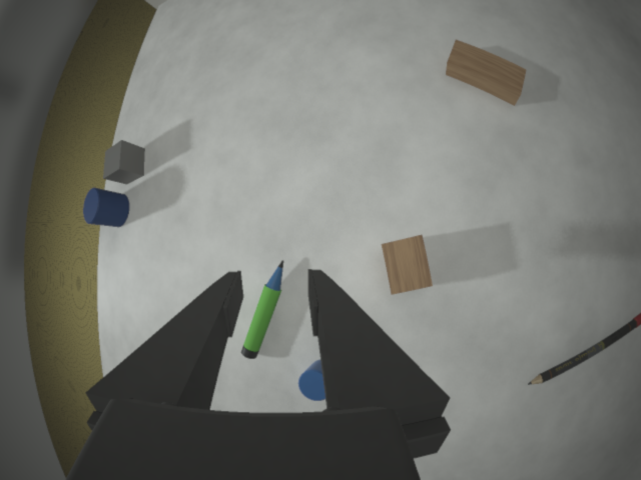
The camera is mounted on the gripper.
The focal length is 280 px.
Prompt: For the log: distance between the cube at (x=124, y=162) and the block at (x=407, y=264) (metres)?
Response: It comes to 0.32 metres.

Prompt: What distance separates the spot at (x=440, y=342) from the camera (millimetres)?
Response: Close to 198 millimetres.

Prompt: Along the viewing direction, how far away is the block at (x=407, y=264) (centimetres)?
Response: The block at (x=407, y=264) sits about 18 centimetres away.

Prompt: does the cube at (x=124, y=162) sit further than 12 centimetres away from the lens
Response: Yes

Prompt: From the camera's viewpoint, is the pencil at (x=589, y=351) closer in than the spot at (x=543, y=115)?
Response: Yes

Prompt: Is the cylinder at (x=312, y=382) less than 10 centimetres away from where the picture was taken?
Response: No

